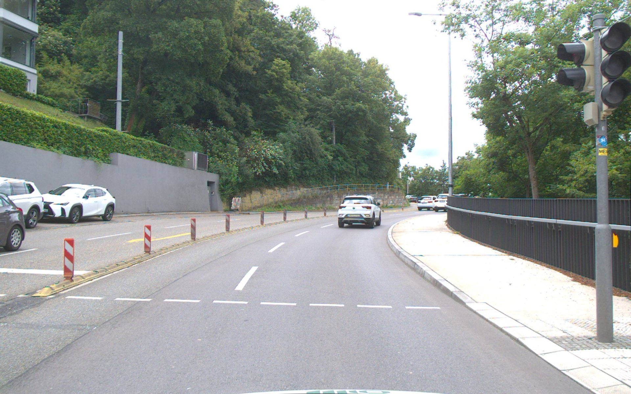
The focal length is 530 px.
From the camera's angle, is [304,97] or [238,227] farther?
[304,97]

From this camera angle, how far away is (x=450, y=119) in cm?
2665

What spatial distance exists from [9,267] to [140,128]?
1286 inches

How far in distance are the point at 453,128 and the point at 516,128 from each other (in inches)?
246

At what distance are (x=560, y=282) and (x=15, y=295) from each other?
875 centimetres

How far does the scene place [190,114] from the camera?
41.2 meters

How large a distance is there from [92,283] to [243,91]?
1812 inches

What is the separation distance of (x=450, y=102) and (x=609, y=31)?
21363mm

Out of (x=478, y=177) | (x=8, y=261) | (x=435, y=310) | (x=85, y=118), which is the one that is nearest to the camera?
(x=435, y=310)

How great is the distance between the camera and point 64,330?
19.5 ft

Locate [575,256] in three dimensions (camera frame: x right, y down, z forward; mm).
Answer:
(4854, 1135, 10115)

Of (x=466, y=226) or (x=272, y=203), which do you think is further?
(x=272, y=203)

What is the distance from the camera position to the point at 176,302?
7483mm

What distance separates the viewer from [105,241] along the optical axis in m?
16.1

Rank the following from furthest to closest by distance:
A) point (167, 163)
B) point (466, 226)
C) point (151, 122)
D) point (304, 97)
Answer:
point (304, 97), point (151, 122), point (167, 163), point (466, 226)

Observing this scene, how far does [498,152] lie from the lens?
23.5m

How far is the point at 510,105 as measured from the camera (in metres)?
23.3

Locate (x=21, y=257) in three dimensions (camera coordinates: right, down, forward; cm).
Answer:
(-678, 138, 1204)

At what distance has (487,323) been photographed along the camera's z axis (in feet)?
21.9

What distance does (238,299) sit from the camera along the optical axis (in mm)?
7893

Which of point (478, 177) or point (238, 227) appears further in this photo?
point (478, 177)

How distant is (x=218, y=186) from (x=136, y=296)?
110 feet

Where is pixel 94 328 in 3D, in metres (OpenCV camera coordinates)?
(-2.58, 1.46, 6.03)
